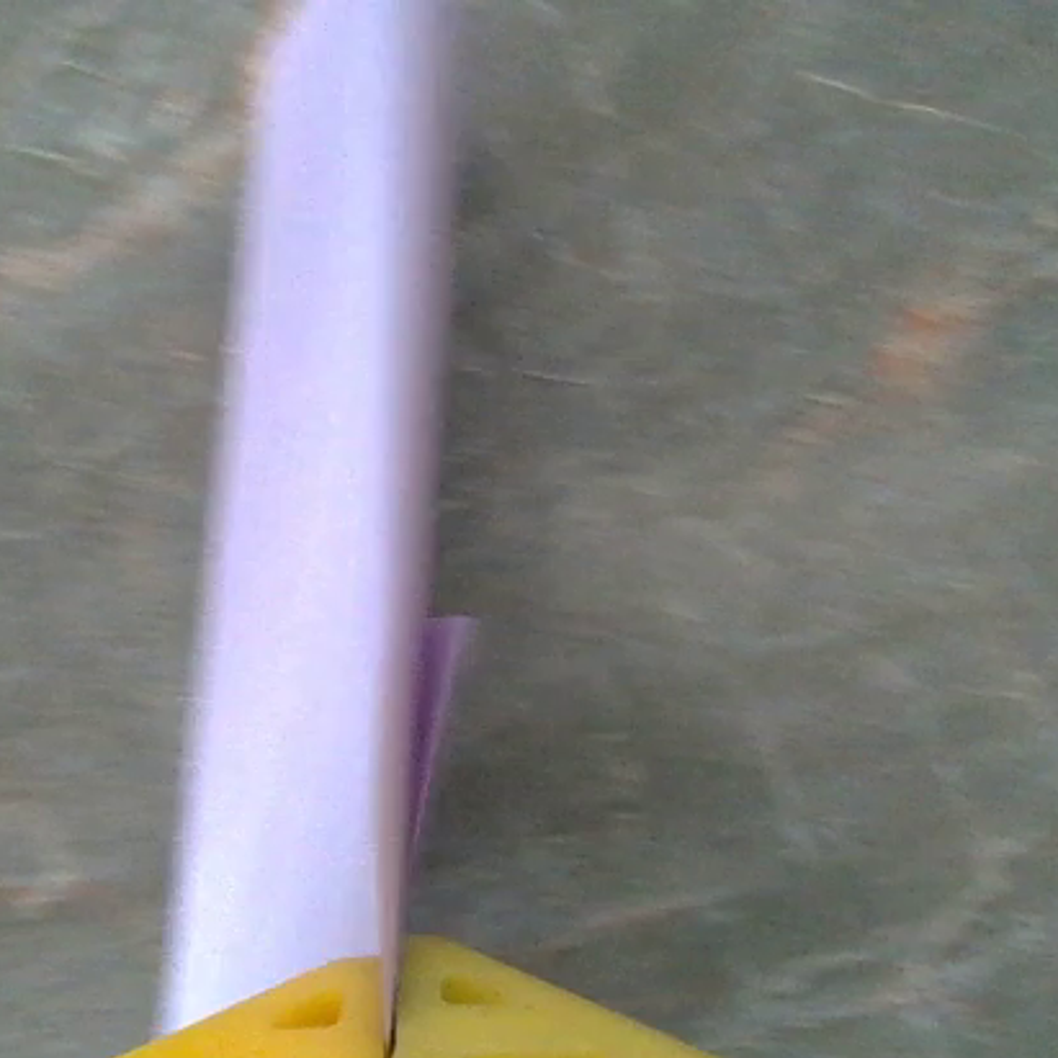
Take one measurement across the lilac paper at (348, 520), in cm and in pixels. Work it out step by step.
Real size ≈ 3.6 cm
Edges: (214, 507), (429, 529)
Size in the image = √((429 − 214)² + (529 − 507)²) = 216 px
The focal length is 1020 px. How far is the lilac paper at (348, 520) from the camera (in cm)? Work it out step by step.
Distance = focal length × real size / size in the image = 1020 × 3.6 / 216 = 17.0 cm
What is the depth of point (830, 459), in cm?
14.6
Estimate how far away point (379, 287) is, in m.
0.161
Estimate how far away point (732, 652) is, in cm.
14.7
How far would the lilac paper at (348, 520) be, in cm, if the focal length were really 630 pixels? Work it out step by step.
Distance = focal length × real size / size in the image = 630 × 3.6 / 216 = 10.5 cm
